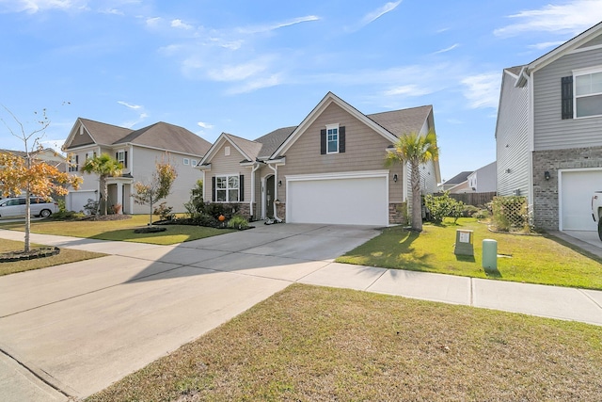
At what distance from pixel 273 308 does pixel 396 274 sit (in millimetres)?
2861

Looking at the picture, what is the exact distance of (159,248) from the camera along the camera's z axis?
30.2 ft

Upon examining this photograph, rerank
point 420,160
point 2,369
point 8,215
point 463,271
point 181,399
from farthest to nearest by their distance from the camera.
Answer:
1. point 8,215
2. point 420,160
3. point 463,271
4. point 2,369
5. point 181,399

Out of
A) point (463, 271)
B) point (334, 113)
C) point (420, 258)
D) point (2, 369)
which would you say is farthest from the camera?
point (334, 113)

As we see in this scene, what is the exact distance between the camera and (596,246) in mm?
7805

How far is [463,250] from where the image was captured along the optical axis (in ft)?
23.1

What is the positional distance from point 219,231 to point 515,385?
11901mm

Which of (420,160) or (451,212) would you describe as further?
(451,212)

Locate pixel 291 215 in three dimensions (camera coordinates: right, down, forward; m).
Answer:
(-0.55, 0.79, 15.58)

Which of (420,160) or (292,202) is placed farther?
(292,202)

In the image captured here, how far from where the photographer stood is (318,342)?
3.09 metres

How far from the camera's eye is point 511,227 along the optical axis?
11031 millimetres

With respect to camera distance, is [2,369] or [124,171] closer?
[2,369]

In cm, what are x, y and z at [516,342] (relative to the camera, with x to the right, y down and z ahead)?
(231, 151, 300)

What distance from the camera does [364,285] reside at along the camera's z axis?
505 cm

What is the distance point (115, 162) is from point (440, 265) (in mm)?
22003

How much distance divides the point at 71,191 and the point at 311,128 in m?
25.5

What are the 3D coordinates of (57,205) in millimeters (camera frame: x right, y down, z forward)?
(-20462, 396, 23547)

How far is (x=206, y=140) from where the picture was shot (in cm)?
3186

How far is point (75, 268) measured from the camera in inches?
267

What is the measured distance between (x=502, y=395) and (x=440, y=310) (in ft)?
5.48

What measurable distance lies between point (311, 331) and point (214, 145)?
1651 cm

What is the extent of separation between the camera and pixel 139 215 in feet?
75.8
